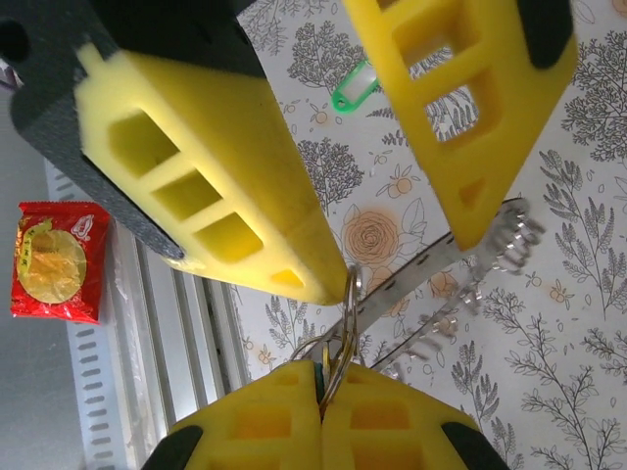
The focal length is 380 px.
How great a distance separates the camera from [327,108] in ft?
0.95

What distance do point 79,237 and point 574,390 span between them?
36.5 cm

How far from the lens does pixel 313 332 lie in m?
0.28

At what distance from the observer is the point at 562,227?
0.796 feet

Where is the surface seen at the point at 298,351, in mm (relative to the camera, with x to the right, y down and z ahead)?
(-13, 82, 271)

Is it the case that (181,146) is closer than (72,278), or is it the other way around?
(181,146)

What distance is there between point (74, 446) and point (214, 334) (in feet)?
0.51

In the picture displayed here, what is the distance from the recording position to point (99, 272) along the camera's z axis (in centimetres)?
31.1

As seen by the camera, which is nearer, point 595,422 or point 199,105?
point 199,105

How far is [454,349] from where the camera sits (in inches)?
9.88

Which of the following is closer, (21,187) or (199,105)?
(199,105)

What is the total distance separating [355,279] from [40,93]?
0.07 m

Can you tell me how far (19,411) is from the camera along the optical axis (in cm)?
33.1

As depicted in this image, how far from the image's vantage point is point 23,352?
0.34 metres

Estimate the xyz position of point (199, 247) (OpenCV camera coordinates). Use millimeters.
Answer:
(-23, 2, 76)

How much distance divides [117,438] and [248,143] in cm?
32.6

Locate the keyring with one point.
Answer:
(345,317)

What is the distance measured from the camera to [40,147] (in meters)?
0.07
